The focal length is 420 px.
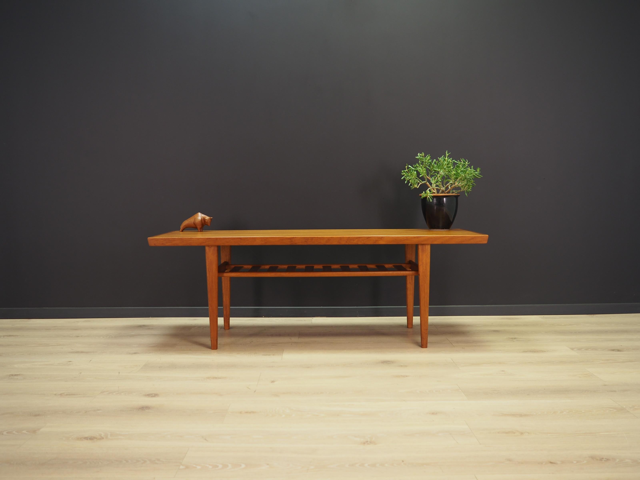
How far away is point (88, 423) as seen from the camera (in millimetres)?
1612

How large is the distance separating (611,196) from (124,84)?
3.72m

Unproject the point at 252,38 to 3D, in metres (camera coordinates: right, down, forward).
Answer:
(-0.49, -1.47, 3.04)

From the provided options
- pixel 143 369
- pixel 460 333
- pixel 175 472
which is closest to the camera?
pixel 175 472

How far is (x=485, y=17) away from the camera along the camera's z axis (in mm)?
3039

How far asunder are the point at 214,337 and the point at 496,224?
217 cm

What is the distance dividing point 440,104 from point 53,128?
2875mm

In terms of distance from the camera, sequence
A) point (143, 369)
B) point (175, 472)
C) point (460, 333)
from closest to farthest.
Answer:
point (175, 472) < point (143, 369) < point (460, 333)

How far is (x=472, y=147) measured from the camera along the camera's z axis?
122 inches

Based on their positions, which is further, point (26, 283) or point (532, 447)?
point (26, 283)

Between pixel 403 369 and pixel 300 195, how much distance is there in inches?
59.6

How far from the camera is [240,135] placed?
3.09m

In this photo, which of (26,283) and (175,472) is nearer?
(175,472)

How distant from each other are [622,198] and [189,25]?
3.46 m

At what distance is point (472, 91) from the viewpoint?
10.1 feet

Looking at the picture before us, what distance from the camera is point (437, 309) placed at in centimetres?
314

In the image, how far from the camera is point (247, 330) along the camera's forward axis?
2822 mm

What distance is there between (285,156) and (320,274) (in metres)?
1.06

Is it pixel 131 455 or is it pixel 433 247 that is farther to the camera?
pixel 433 247

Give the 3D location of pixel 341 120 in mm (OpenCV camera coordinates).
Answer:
(159, -880, 3076)

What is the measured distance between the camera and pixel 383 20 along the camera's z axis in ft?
9.96

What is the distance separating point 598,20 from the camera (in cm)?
304

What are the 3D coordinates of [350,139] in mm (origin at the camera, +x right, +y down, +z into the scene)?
(224, -743, 3084)
